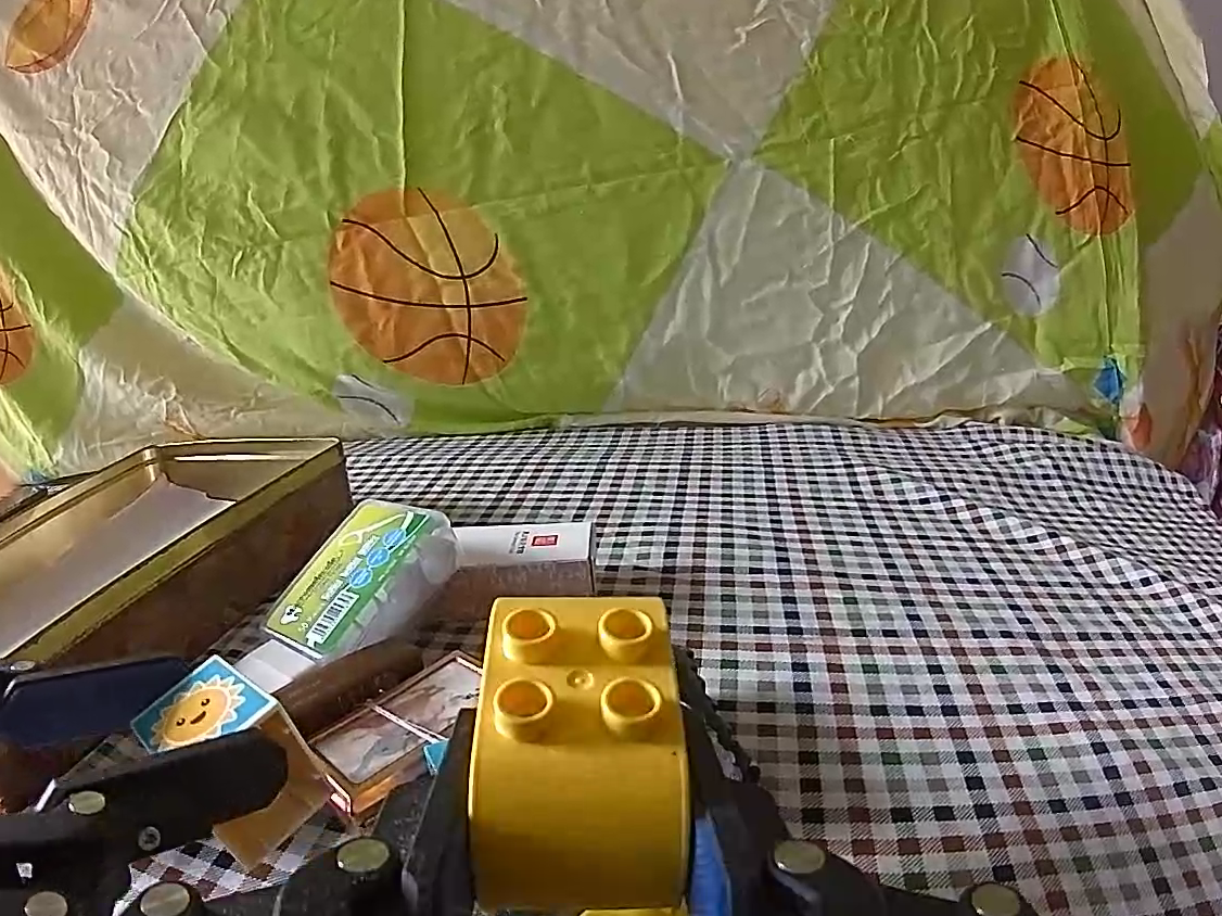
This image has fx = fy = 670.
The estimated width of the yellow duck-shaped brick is 3 cm.
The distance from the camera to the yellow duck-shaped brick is 9 cm.
